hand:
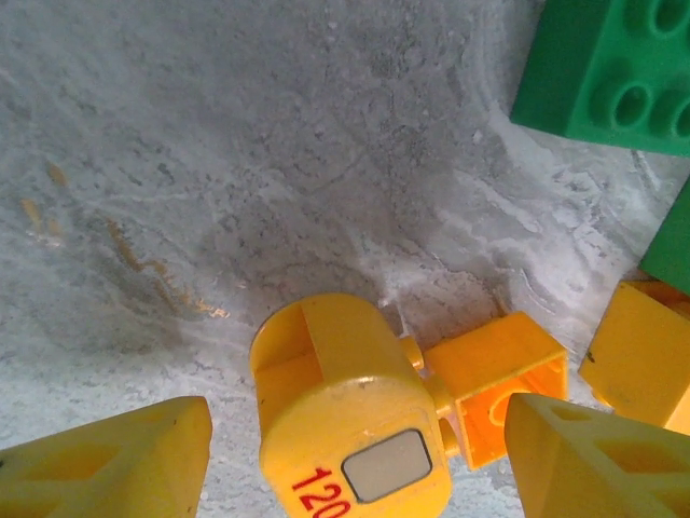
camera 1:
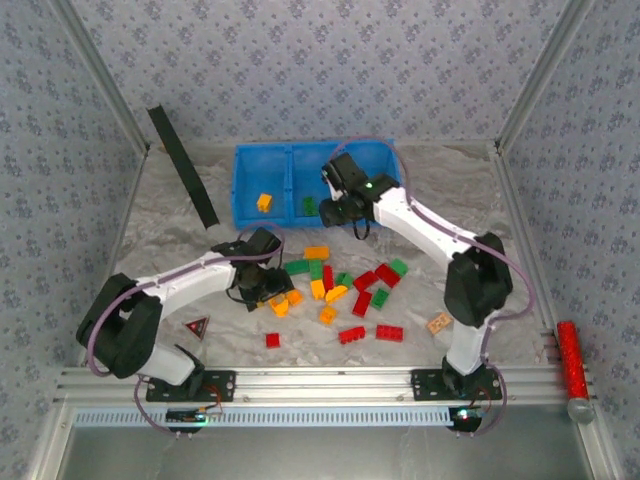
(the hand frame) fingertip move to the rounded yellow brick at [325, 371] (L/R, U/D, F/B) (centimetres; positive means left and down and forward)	(+0.6, -1.7, -0.4)
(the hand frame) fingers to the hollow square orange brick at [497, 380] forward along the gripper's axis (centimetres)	1.3
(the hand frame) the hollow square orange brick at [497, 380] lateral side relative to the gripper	right
